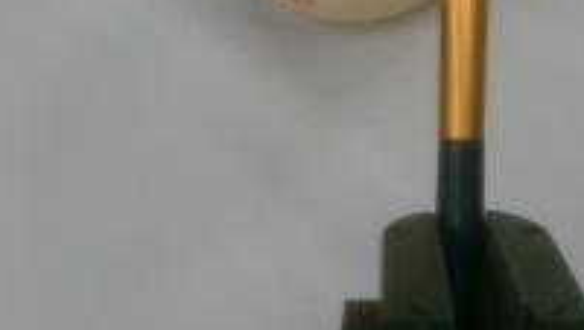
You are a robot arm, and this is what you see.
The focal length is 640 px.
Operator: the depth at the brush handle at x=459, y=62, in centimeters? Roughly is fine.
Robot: 8 cm
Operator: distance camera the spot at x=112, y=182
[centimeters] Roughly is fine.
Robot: 24 cm
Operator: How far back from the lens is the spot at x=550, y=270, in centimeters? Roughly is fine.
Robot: 8 cm
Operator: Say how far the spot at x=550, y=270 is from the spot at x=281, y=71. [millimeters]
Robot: 181 mm
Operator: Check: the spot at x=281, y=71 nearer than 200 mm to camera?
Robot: no
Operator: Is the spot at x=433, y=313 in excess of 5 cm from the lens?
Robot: yes
